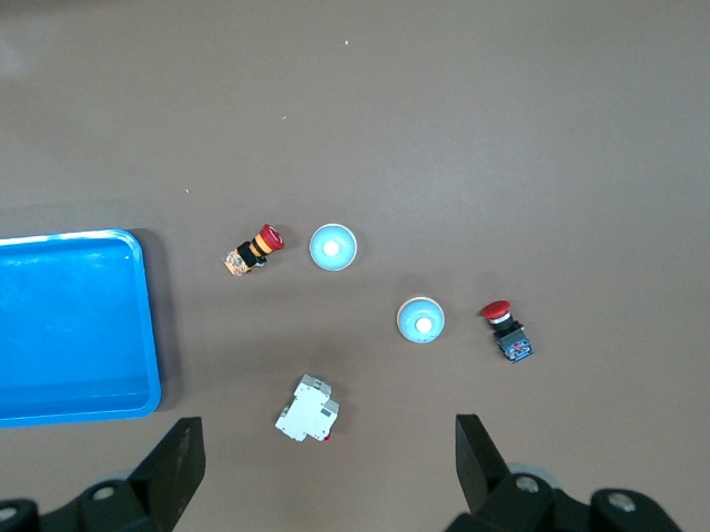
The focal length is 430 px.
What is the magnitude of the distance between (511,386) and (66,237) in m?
0.637

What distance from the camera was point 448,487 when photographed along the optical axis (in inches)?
24.20

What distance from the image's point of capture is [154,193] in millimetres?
590

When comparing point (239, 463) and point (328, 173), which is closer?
point (328, 173)

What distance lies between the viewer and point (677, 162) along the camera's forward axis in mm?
558

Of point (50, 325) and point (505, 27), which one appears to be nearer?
point (505, 27)

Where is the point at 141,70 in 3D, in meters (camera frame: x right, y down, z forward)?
(-0.292, -0.267, 0.575)

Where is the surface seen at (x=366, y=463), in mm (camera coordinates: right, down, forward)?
(13, 283, 616)

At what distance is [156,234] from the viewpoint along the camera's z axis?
0.596 metres

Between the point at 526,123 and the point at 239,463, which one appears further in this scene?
the point at 239,463

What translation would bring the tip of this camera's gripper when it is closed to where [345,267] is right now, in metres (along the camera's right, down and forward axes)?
(-0.005, -0.060, 0.407)

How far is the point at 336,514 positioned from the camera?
62.6 cm

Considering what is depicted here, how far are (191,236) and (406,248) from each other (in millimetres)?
298

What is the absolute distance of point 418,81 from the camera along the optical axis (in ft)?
1.844

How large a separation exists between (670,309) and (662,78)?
1.001ft

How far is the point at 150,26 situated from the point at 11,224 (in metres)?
0.339

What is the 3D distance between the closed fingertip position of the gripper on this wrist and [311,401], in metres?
0.431

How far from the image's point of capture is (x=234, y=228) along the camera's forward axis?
0.591 m

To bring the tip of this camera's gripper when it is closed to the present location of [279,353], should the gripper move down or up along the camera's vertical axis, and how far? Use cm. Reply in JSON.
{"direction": "down", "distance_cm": 6.0}

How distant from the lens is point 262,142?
0.578 m

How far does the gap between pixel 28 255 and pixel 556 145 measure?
745mm

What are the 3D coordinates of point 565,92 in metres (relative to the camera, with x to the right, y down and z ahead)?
(0.271, -0.229, 0.556)

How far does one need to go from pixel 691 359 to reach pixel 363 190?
0.505 m

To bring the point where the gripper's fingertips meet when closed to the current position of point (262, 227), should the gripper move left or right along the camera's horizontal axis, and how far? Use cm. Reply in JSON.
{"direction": "left", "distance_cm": 11.9}

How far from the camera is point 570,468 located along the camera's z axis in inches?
23.80
